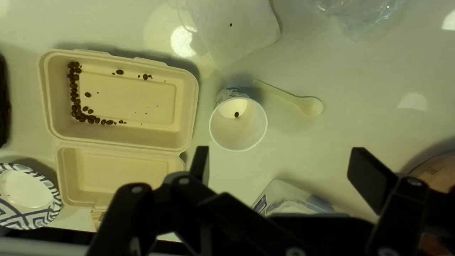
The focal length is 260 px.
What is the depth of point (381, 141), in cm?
55.4
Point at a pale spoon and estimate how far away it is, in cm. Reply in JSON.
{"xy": [309, 105], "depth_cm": 50.0}
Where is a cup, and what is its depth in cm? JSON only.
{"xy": [245, 133], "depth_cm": 44.1}
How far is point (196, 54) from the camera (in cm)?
44.8
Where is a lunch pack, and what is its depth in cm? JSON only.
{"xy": [121, 135], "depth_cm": 47.3}
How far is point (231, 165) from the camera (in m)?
0.546
